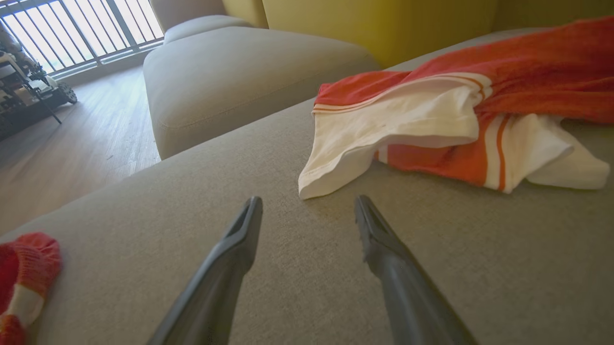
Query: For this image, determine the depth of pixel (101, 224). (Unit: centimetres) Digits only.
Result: 20.5
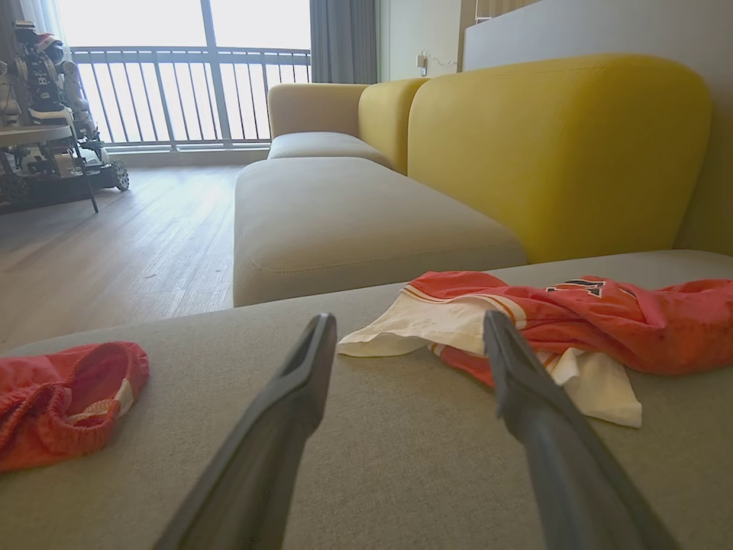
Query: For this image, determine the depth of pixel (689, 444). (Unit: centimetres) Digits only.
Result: 22.9
